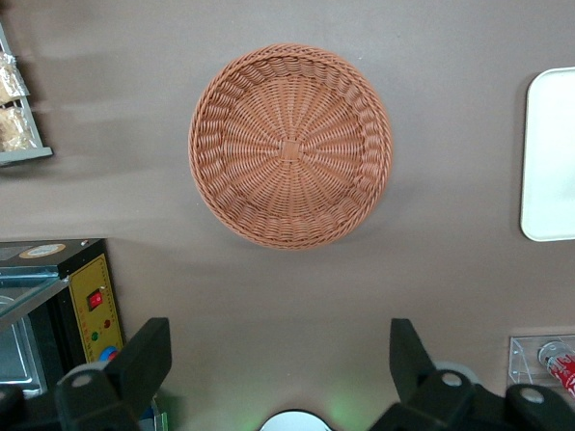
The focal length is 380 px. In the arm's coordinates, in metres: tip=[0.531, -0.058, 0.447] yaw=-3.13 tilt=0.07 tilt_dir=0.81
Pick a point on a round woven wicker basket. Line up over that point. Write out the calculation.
Round woven wicker basket: at (290, 141)
Where the gripper would land: (315, 178)
Gap right in the picture: about -0.038 m
Gap up in the picture: about 0.057 m
Picture right, in the arm's axes = (cos(yaw), sin(yaw)) = (cos(-3.13), sin(-3.13)) = (-1.000, -0.012)
Picture up, in the arm's axes = (-sin(yaw), cos(yaw)) = (0.012, -1.000)
Move = gap right * picture right + gap up * picture up = -0.038 * (-1.000, -0.012) + 0.057 * (0.012, -1.000) = (0.039, -0.057) m
Goal = tip + move = (0.531, -0.058) + (0.039, -0.057) = (0.570, -0.115) m
Length of the move = sqrt(0.039^2 + (-0.057)^2) = 0.069 m
Lined up to begin with (within 0.02 m)? 0.069 >= 0.02, so no
